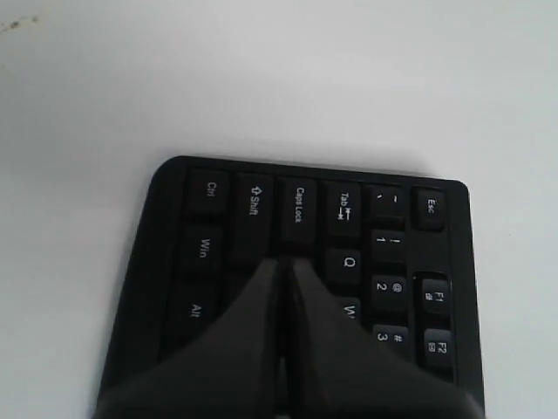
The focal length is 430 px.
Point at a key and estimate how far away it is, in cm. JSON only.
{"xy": [253, 216], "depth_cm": 17.7}
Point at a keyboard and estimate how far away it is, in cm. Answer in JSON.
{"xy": [386, 239], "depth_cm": 17.9}
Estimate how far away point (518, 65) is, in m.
0.25
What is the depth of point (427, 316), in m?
0.17
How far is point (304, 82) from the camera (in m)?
0.22
